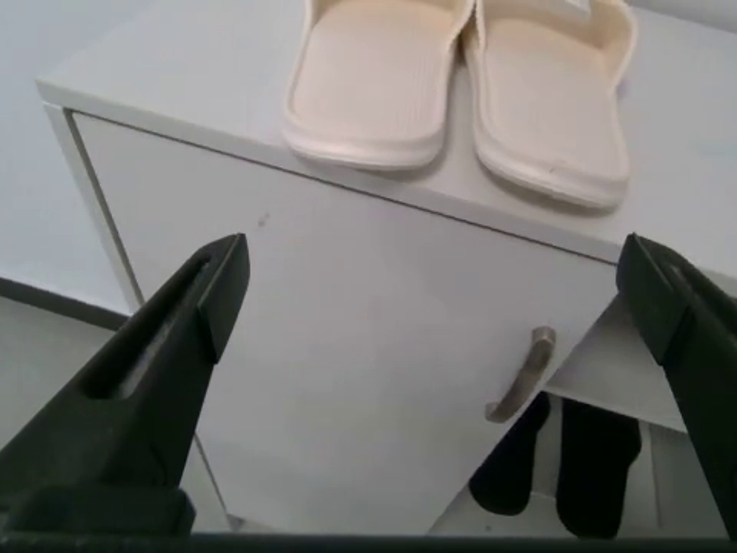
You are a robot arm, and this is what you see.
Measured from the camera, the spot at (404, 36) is 272mm away.
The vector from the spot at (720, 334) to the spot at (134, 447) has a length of 97mm.
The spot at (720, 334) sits 84mm from the camera.
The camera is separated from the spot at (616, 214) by 241mm.
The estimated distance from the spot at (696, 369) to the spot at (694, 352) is 3mm.
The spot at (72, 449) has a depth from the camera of 69mm.
